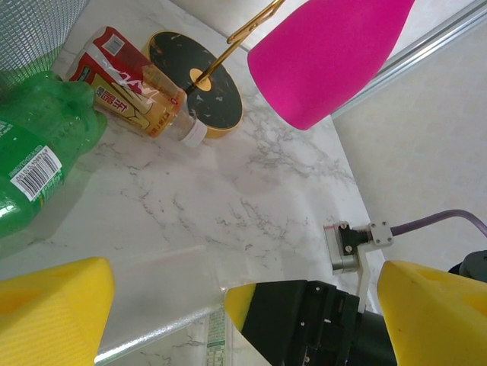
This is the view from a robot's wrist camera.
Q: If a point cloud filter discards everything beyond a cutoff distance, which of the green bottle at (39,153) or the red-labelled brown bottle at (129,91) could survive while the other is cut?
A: the green bottle
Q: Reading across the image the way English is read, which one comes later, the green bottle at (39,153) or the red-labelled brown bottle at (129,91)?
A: the red-labelled brown bottle
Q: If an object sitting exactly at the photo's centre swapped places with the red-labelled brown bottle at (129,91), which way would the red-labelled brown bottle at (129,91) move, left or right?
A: right
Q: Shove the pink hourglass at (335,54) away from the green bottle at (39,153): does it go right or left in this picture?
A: right
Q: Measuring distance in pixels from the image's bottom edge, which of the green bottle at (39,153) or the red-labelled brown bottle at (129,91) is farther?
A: the red-labelled brown bottle
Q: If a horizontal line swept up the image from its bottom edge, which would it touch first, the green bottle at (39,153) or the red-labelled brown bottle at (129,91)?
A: the green bottle
